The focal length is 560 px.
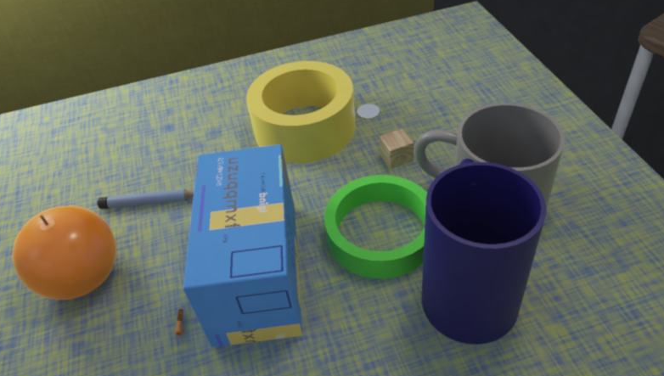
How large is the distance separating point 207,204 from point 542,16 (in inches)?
75.84

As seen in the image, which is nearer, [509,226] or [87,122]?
[509,226]

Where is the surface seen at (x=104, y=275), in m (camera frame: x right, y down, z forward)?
(-0.182, 0.070, 0.452)

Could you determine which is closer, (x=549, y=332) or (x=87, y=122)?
(x=549, y=332)

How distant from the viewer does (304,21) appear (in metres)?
0.87

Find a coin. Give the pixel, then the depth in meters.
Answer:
(368, 111), 0.601 meters

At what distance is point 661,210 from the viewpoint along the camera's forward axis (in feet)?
1.57

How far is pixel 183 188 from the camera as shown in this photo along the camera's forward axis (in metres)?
0.55

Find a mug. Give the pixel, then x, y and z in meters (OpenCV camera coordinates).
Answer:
(472, 272), at (0.087, 0.052, 0.348)

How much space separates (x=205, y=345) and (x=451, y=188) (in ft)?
0.71

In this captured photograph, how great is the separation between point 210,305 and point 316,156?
0.21 meters

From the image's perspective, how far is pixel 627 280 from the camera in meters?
0.43

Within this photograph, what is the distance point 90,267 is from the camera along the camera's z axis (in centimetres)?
43.5

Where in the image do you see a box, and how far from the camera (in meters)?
[244,248], 0.387 meters

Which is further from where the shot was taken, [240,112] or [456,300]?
[240,112]

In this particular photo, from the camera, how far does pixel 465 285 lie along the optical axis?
35.9 cm

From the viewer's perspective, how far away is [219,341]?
419 mm

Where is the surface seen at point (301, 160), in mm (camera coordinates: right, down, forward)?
(-30, -27, 556)

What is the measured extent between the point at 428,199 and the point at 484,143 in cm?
16.7

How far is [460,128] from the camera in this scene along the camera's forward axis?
1.494 ft
